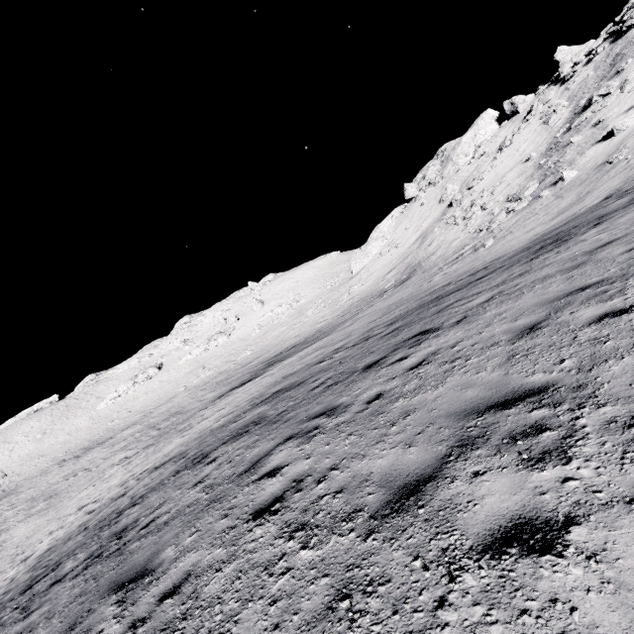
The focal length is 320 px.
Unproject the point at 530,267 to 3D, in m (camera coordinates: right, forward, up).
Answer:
(7.27, 10.80, 1.67)

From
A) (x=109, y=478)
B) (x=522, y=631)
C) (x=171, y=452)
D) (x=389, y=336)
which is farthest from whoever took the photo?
(x=109, y=478)

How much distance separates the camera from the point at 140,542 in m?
6.22

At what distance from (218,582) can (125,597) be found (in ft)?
6.07

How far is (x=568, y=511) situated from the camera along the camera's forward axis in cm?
221

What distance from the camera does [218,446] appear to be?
9969mm

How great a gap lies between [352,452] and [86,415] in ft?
230

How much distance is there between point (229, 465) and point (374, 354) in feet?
17.4

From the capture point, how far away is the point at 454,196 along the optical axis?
41562 mm

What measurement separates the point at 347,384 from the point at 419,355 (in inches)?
80.6

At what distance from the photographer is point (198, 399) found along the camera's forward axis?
122 feet

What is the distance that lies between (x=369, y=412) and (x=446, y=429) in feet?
6.47

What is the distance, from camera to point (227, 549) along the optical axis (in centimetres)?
400

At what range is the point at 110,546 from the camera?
730 cm

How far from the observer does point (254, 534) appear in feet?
13.1

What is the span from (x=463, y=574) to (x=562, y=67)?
51.6 m

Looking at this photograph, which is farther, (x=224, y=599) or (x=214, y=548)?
(x=214, y=548)

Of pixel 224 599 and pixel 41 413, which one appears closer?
pixel 224 599

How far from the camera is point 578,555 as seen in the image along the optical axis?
1932 mm

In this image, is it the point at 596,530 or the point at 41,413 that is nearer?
the point at 596,530

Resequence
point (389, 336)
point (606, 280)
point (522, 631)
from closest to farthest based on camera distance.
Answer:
1. point (522, 631)
2. point (606, 280)
3. point (389, 336)

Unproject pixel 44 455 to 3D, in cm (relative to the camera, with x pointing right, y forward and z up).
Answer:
(-4254, 4941, -2154)

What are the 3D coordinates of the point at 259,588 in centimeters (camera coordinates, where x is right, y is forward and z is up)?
(-56, 306, -263)
